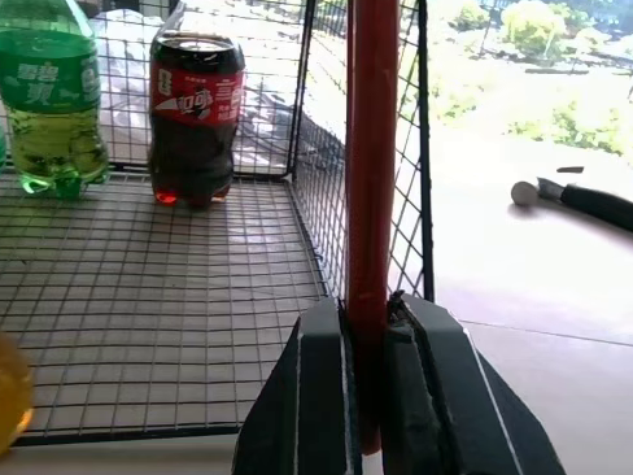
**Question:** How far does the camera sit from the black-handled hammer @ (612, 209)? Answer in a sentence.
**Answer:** It's about 49.2 cm away.

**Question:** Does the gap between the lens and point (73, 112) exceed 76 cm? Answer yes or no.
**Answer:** no

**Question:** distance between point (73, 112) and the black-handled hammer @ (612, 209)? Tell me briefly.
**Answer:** About 47.3 cm, straight-line.

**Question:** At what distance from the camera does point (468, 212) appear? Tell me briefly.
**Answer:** About 47.6 cm.

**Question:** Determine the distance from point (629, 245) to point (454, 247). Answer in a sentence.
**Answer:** It comes to 18.7 cm.

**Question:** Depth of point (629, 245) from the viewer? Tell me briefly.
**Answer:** Around 46.6 cm.

